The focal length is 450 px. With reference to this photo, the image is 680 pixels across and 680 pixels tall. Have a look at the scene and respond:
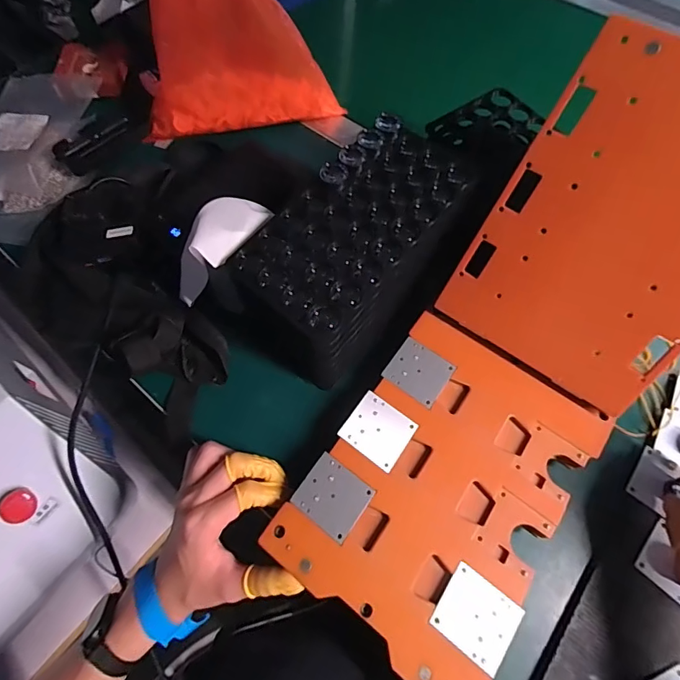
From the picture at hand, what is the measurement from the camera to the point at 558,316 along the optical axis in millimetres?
355

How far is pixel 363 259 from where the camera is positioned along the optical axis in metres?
0.325

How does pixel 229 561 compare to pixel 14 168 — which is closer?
pixel 229 561

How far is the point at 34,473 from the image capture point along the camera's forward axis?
1.442 feet

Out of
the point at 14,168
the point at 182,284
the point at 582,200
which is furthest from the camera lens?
the point at 14,168

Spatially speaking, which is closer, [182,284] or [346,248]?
[346,248]

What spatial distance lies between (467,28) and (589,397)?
2.030 feet

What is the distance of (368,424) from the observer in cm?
36.9

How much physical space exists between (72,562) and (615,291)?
0.563 metres

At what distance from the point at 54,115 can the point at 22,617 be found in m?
0.526

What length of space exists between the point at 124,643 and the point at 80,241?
336 mm

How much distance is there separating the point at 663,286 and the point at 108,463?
1.802 ft

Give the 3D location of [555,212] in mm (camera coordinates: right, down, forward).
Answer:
(157, -95, 327)

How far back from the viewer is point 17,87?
48.1cm

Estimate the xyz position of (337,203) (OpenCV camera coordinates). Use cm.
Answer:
(-0.2, -10.8, 34.1)

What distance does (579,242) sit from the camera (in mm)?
330

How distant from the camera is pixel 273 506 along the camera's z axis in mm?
356

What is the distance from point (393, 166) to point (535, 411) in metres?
0.228

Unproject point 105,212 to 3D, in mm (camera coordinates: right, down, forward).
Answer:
(-227, -124, 410)

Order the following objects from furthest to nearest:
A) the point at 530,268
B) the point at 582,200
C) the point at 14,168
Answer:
the point at 14,168 > the point at 530,268 > the point at 582,200

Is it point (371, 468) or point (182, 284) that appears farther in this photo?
point (182, 284)

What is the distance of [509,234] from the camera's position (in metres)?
0.345

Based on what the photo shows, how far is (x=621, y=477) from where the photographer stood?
15.26 inches
